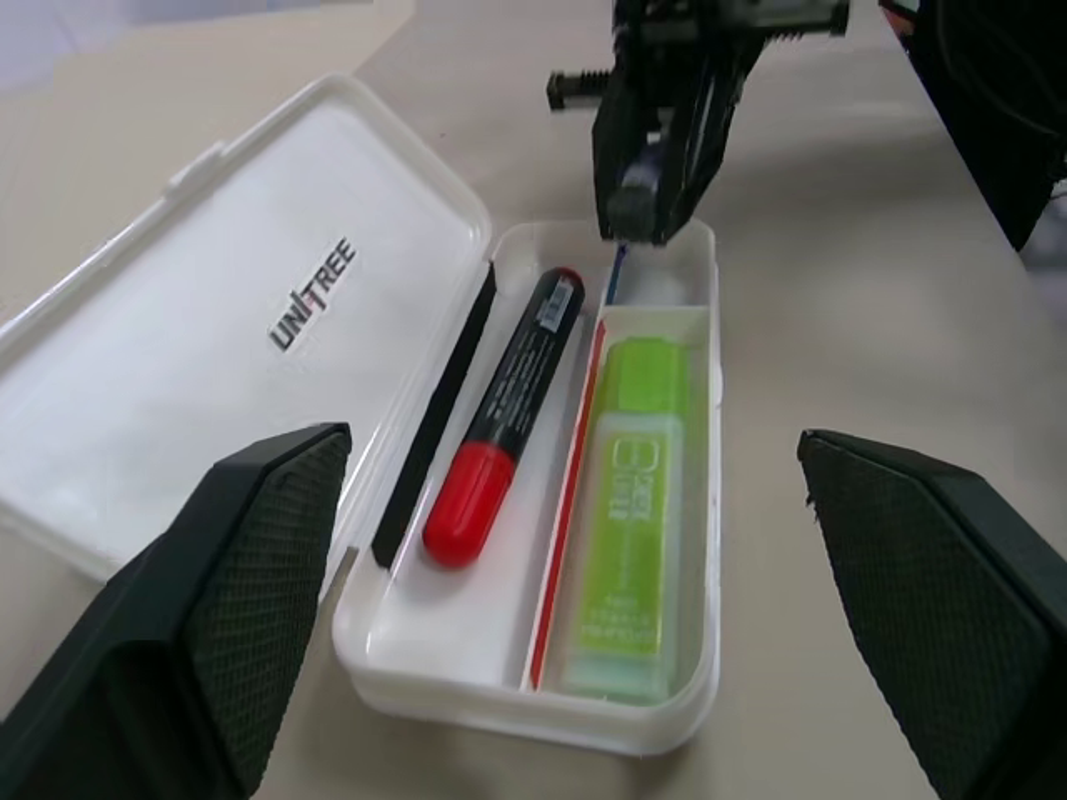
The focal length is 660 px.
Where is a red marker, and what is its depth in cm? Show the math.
Location: (475, 487)
Edge pixels: (479, 406), (531, 428)
Span in pixels = √((531 - 479)² + (428 - 406)²) = 56 px
True span ≈ 1.7 cm
Distance from the camera = focal length × true span / span in pixels = 660 × 1.7 / 56 = 20.0 cm
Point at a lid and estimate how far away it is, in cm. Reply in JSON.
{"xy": [294, 287], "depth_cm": 18.3}
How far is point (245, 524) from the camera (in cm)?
6.7
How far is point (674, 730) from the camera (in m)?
0.133
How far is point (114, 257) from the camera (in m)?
0.146
